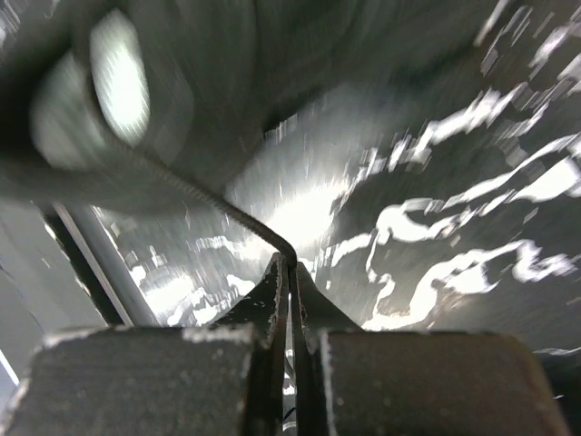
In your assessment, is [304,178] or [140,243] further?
[140,243]

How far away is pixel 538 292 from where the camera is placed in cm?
18.2

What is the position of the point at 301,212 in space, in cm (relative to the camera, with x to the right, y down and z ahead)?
(0.5, -0.6, 20.9)

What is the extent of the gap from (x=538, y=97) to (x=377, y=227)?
0.098 meters

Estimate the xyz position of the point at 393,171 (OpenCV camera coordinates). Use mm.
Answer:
(53, -27, 190)

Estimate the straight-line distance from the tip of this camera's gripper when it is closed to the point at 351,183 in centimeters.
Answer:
7.2

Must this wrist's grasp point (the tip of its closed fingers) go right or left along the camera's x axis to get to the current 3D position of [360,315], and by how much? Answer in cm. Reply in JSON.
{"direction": "right", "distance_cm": 4.2}

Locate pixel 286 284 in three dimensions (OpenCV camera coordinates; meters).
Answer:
(-0.002, 0.020, 0.112)

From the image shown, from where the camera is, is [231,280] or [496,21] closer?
[496,21]

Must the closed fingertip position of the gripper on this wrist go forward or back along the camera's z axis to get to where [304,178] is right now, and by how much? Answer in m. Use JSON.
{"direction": "forward", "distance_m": 0.055}

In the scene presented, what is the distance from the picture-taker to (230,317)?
8.5cm

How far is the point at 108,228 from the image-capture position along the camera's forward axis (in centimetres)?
25.2

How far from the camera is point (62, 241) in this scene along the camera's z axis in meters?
0.266

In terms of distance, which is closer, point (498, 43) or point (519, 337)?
point (498, 43)

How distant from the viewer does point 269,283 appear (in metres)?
0.111

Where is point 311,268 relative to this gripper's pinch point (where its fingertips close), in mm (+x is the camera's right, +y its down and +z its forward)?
(12, 9, 65)

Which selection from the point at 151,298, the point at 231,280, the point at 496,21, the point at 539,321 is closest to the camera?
the point at 496,21

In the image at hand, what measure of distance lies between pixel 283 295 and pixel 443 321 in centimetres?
13.4

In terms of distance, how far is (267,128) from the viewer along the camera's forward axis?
0.200 meters

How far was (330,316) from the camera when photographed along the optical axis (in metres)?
0.086

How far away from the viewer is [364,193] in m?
0.197

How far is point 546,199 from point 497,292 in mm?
53

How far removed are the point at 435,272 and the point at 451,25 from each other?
125 millimetres

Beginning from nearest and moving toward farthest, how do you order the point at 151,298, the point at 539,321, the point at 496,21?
the point at 496,21
the point at 539,321
the point at 151,298

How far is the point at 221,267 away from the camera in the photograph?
23.2 centimetres

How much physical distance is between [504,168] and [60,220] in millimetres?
296

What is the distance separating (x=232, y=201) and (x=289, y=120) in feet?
0.197
